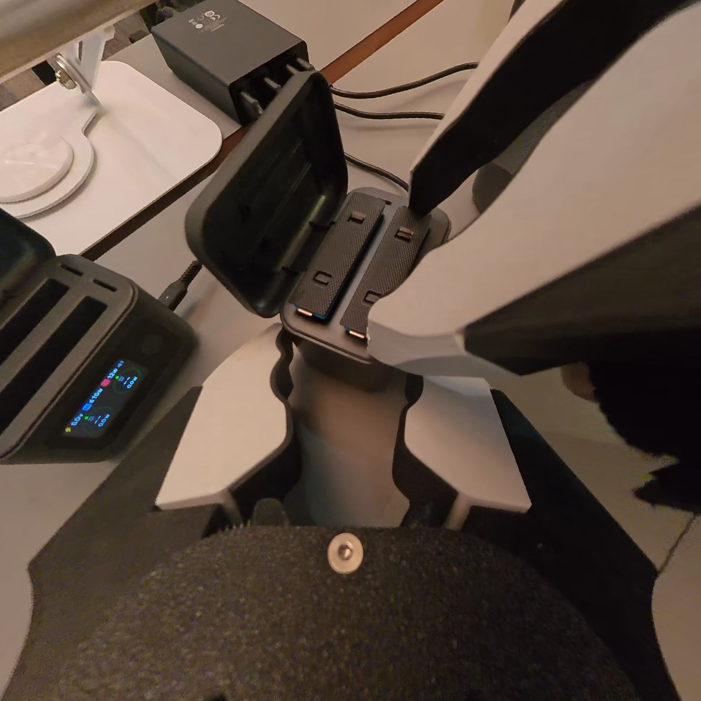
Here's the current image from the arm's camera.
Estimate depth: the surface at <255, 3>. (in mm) 274 millimetres
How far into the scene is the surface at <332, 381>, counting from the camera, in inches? 5.9 inches
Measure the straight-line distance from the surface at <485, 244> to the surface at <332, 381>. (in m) 0.113 metres
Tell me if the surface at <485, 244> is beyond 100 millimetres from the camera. no
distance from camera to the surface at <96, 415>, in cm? 11.8 centimetres
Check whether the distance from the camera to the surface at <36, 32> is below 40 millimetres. no
